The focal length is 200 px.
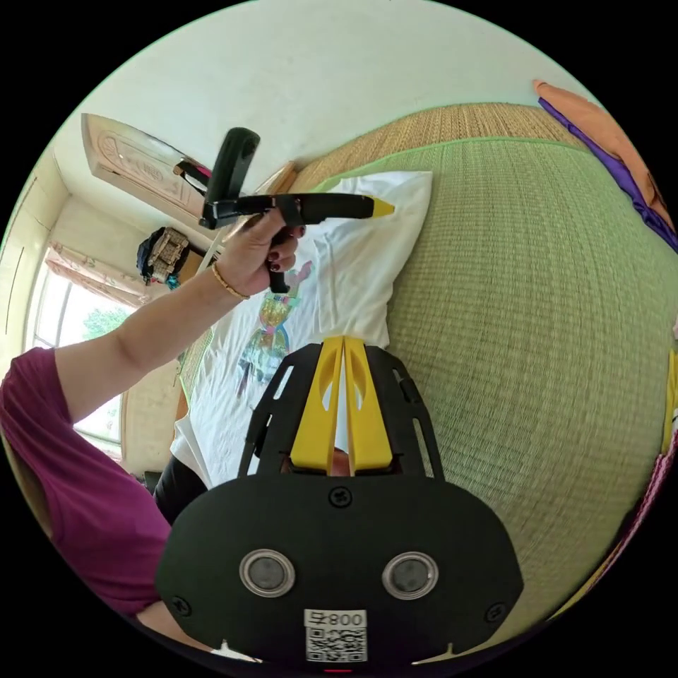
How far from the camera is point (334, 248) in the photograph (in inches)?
10.47

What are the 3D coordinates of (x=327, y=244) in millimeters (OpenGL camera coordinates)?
(-22, 152, -282)

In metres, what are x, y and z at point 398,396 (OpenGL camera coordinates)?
(0.024, -0.022, -0.081)

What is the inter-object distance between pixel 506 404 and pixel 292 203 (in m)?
0.236

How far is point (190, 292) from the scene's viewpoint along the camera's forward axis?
0.194m

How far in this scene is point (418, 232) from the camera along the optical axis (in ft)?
0.607

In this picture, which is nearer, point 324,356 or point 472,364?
point 324,356

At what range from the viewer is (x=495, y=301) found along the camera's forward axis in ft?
0.408

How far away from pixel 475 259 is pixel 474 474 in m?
0.169

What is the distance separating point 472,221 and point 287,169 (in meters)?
0.702

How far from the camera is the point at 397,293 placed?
7.22 inches

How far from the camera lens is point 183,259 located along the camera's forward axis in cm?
155.4

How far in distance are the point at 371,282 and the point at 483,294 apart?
108mm

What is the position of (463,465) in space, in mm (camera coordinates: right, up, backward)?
(82, -82, -105)

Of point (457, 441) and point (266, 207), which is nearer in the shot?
point (457, 441)

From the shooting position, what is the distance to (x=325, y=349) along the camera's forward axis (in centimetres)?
10.7

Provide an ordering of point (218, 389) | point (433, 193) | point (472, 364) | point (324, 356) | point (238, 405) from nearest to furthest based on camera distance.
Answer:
point (324, 356), point (472, 364), point (433, 193), point (238, 405), point (218, 389)

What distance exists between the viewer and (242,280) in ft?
0.677

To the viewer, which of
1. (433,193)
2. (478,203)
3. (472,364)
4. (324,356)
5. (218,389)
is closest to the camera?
(324,356)

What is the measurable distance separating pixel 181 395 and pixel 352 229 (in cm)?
340.1

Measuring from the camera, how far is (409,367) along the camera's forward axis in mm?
154

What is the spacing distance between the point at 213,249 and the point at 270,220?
2.872 feet

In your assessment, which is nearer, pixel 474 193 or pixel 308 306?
pixel 474 193
